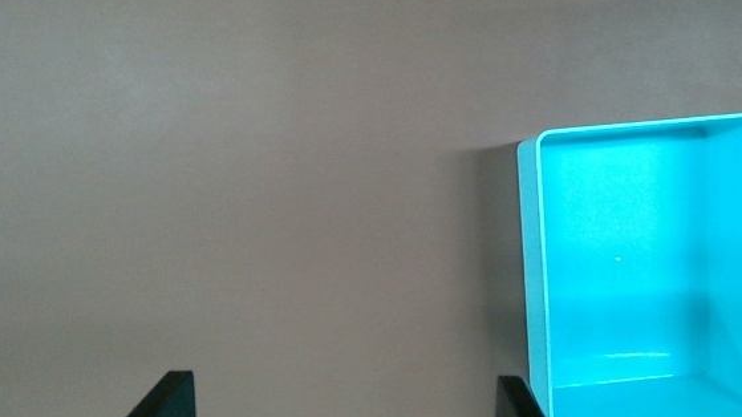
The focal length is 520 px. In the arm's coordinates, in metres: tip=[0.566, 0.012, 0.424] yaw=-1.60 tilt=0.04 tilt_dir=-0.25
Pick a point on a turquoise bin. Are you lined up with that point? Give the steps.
Turquoise bin: pixel (528, 260)
Spot straight below the gripper: (368, 221)
Error right in the image ~ 0.176 m
Error up in the image ~ -0.043 m
Image right, in the arm's axes = (cos(yaw), sin(yaw)) = (cos(-1.60), sin(-1.60)) = (-0.029, -1.000)
Image up, in the arm's axes = (-sin(yaw), cos(yaw)) = (1.000, -0.029)
Move = error right * image right + error up * image up = 0.176 * (-0.029, -1.000) + (-0.043) * (1.000, -0.029) = (-0.048, -0.175) m
Goal = tip + move = (0.566, 0.012) + (-0.048, -0.175) = (0.518, -0.163) m
Distance to move = sqrt((-0.048)**2 + (-0.175)**2) = 0.181 m
Lined up (within 0.02 m)? 0.181 >= 0.02, so no
